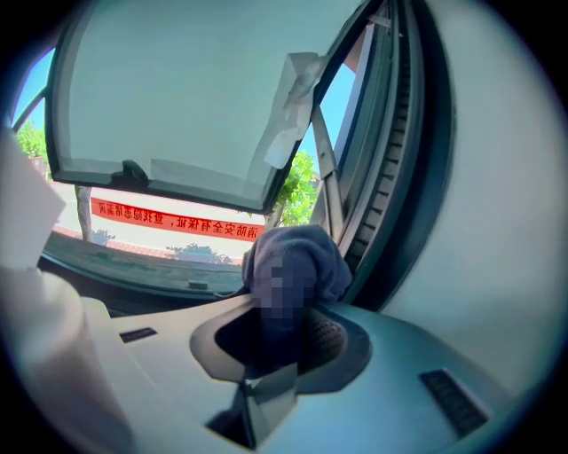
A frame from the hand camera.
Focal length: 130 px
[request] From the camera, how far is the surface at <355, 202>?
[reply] 12.1cm.
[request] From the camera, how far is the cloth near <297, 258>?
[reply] 8.2cm.
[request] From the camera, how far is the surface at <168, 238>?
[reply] 330.6cm.
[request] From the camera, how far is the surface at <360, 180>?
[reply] 11.9cm.
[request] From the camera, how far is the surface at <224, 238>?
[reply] 392.3cm.
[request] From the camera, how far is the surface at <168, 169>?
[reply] 25.6cm.
